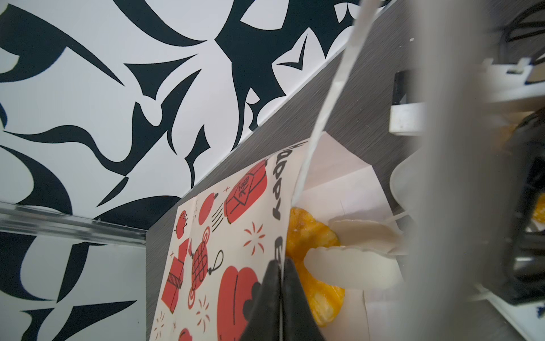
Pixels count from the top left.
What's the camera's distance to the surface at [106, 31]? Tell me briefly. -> About 28.0 cm.
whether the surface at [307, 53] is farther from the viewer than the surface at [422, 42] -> Yes
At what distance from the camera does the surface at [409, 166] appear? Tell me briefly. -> Approximately 25.9 cm.
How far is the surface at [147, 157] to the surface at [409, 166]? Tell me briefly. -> About 49.5 cm.
